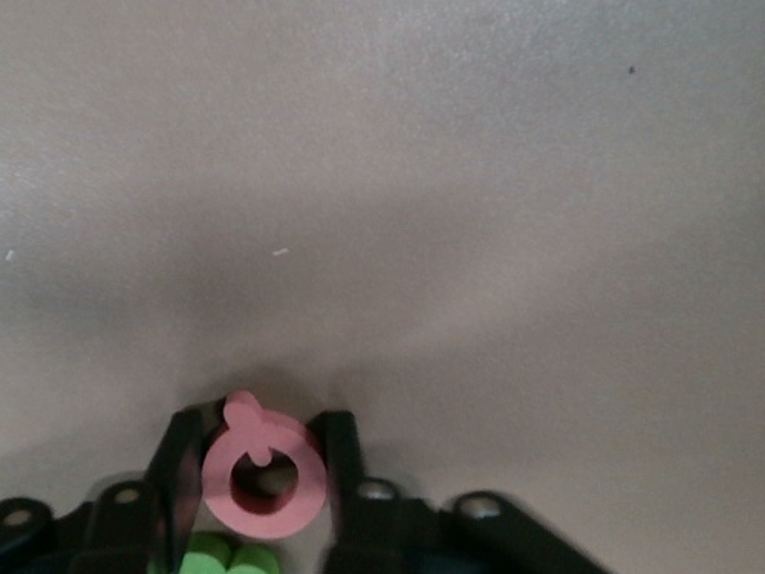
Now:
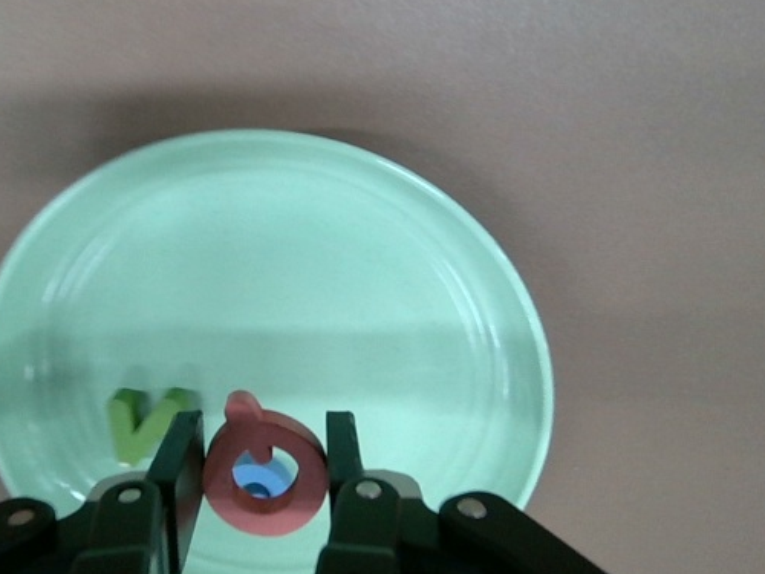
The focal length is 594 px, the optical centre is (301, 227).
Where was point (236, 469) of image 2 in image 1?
moved
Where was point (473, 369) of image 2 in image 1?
out of view
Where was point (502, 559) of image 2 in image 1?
on the gripper
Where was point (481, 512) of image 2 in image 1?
on the gripper
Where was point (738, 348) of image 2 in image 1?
out of view
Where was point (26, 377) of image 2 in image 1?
out of view
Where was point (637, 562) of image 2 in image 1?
out of view
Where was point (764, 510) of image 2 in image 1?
out of view
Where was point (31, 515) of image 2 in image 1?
on the gripper
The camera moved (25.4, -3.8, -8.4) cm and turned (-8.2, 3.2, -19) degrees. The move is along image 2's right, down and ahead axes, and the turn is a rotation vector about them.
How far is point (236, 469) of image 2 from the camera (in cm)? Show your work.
In image 1: it moved, so can't triangulate
Depth ≈ 15.0 cm
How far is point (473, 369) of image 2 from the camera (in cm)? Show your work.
In image 1: out of view, so can't triangulate
Depth ≈ 21.3 cm
